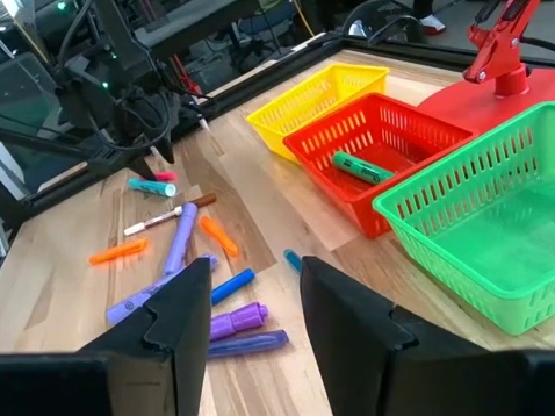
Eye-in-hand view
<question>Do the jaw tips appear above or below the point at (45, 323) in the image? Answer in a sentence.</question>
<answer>The jaw tips appear above the point at (45, 323) in the image.</answer>
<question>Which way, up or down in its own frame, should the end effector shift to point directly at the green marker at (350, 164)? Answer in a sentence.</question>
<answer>In the gripper's own frame, pointing straight at the green marker at (350, 164) requires the gripper to move down.</answer>
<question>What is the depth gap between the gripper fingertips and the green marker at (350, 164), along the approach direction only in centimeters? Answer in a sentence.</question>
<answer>Along the gripper's pointing direction, the green marker at (350, 164) lies ahead of the fingertips by 28.2 cm.</answer>
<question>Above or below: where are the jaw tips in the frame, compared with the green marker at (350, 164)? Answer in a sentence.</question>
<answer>In the frame, the jaw tips are below the green marker at (350, 164).</answer>
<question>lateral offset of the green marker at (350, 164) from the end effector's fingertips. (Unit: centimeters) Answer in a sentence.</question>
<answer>Relative to the jaws, the side-to-side position of the green marker at (350, 164) is 11.8 cm to the right.</answer>
